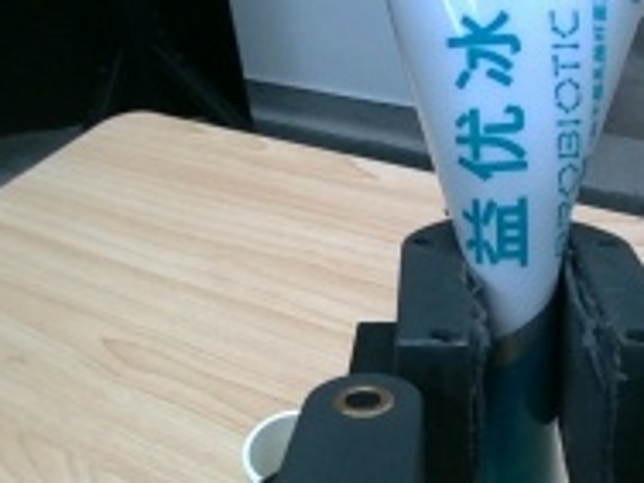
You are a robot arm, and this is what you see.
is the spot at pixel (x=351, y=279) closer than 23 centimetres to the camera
No

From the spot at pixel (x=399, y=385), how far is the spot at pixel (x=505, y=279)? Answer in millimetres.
22 millimetres

